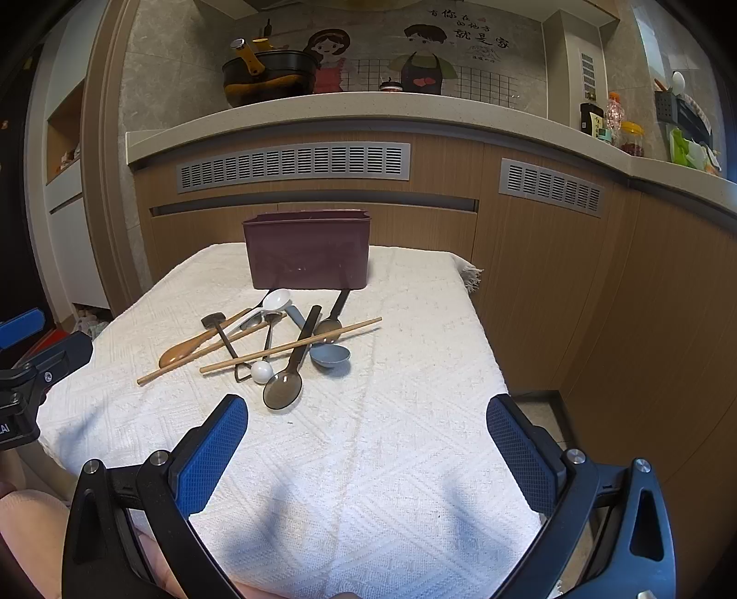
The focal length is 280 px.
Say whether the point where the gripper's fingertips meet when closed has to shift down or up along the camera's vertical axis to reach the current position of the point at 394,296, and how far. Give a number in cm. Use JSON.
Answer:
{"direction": "up", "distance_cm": 6.0}

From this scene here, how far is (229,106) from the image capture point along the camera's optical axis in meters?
0.922

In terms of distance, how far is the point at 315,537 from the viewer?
134mm

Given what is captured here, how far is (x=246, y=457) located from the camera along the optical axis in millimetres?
181

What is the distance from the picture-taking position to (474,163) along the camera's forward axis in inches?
19.43

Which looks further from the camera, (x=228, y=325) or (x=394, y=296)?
(x=394, y=296)

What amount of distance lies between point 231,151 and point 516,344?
0.877 meters

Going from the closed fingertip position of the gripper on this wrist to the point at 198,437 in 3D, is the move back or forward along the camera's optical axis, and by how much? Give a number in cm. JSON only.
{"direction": "back", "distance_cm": 5.5}

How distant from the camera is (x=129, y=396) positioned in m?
0.212

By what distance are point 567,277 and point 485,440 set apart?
589mm

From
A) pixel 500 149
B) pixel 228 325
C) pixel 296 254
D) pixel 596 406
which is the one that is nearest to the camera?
pixel 228 325

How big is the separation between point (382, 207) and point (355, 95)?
0.811ft

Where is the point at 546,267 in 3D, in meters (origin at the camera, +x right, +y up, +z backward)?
(0.431, 0.108, -0.579)

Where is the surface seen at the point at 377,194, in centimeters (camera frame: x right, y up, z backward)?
(2.3, 24.9, -56.4)

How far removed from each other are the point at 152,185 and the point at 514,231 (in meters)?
0.959

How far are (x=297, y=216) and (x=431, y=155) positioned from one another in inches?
11.76

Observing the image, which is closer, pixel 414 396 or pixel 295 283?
pixel 414 396

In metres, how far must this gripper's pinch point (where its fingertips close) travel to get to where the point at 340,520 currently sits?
0.100

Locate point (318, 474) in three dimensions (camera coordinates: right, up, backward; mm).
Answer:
(-34, -115, -176)

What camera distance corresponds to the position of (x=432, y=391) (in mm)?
249

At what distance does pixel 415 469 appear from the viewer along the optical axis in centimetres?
18.0

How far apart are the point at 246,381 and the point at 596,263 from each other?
0.789 metres

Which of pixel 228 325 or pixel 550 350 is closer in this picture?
pixel 228 325

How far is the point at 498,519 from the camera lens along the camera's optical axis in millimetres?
139

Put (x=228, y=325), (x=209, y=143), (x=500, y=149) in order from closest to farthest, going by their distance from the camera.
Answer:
(x=228, y=325) → (x=500, y=149) → (x=209, y=143)

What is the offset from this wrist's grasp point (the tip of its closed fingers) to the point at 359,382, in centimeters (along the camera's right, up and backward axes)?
(-0.8, -2.8, -12.9)

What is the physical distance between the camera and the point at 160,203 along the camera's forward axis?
60.6 centimetres
